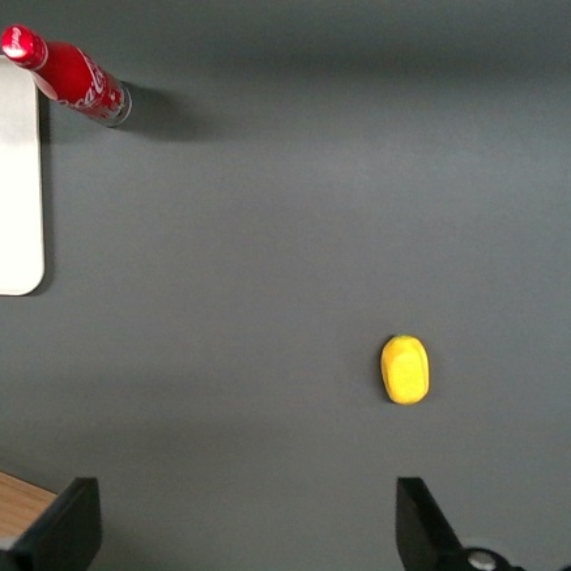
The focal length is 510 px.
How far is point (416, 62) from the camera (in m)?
0.54
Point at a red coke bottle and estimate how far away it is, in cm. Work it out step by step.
Pixel: (65, 72)
Edge pixels: (52, 99), (78, 49)
Span in the image = √((78 - 52)² + (99 - 49)²) = 56 px
True span ≈ 4.9 cm
Distance = focal length × true span / span in the image = 510 × 4.9 / 56 = 44.6 cm
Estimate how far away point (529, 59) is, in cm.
53.9
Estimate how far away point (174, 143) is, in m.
0.56
